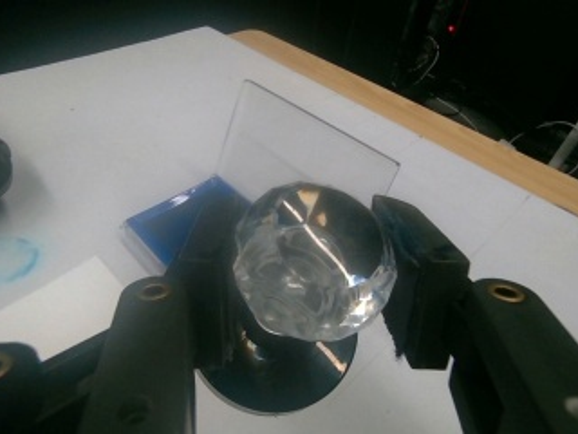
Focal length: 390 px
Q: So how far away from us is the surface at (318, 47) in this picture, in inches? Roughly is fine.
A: 60 in
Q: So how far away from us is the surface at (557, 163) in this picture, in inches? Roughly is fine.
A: 60 in
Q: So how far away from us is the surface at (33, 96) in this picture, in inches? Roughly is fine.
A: 17 in
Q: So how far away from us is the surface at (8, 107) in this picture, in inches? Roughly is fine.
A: 16 in
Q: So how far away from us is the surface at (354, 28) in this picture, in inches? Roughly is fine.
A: 58 in
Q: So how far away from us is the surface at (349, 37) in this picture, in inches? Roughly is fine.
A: 59 in
